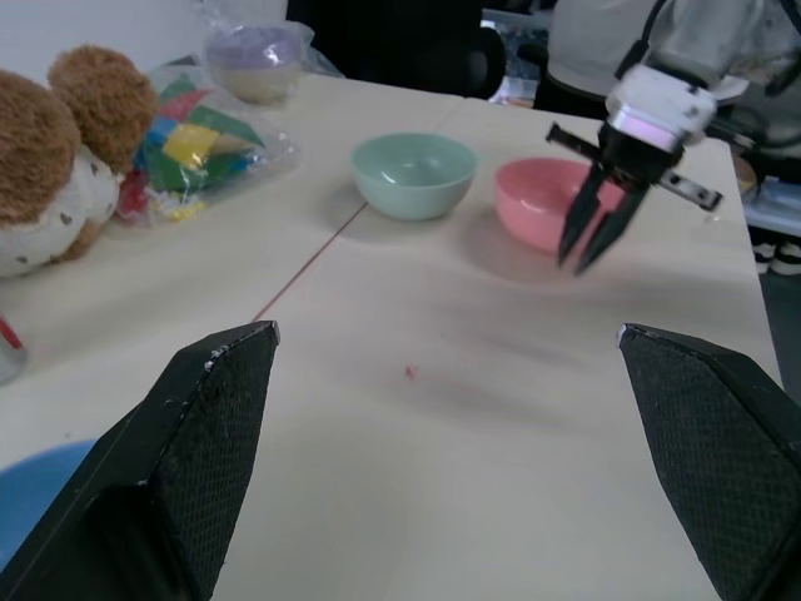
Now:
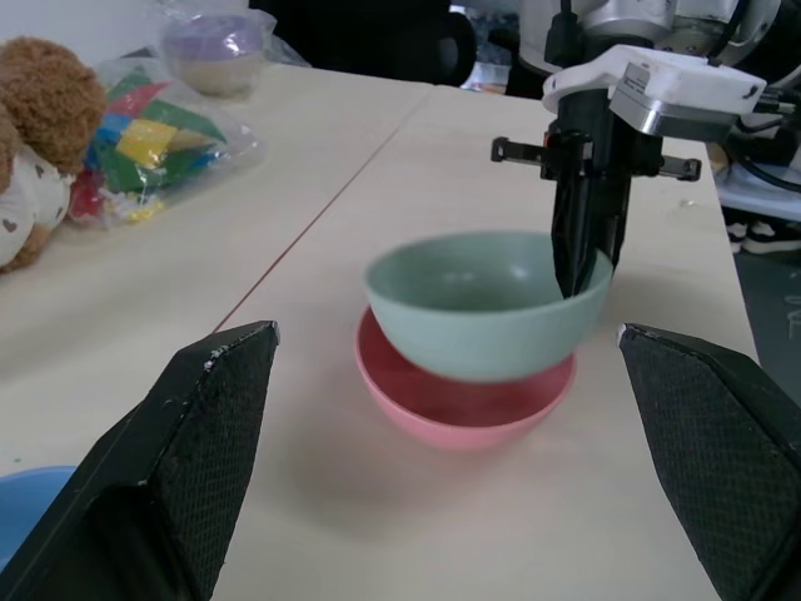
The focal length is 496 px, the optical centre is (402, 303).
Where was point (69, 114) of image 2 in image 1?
[124, 117]
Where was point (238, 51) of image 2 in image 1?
[277, 61]
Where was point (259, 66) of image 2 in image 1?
[296, 76]
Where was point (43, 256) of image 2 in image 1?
[92, 249]
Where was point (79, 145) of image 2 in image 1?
[131, 146]
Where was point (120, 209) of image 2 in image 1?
[164, 207]
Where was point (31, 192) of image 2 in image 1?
[86, 188]
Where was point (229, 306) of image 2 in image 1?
[264, 302]
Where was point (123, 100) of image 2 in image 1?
[170, 105]
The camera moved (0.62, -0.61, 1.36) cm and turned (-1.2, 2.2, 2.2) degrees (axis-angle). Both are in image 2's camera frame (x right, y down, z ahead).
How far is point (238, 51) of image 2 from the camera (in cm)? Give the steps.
In image 1: (277, 61)
Lens distortion: small
Corrected for the turn = (277, 61) rotated by (1.2, -2.2, -2.2) degrees = (245, 51)
Shift in x = 245 - 238 = 7 px, too small to triangulate
Estimated depth: about 62.3 cm
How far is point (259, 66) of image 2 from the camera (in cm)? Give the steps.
In image 1: (296, 76)
Lens distortion: small
Corrected for the turn = (296, 76) rotated by (1.2, -2.2, -2.2) degrees = (266, 66)
Shift in x = 266 - 259 = 7 px, too small to triangulate
Estimated depth: about 67.4 cm
